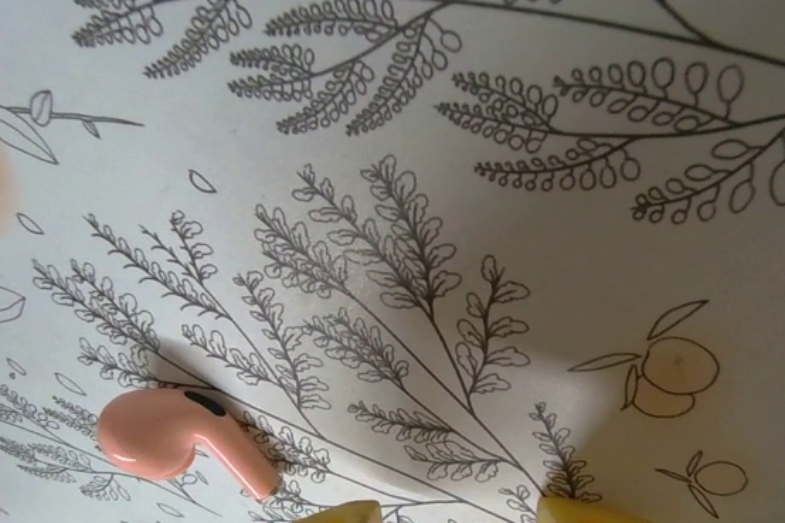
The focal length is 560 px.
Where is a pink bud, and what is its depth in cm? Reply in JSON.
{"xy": [183, 438], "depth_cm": 9.5}
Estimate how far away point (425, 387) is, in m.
0.085
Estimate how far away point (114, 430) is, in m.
0.091
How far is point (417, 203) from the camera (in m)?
0.069
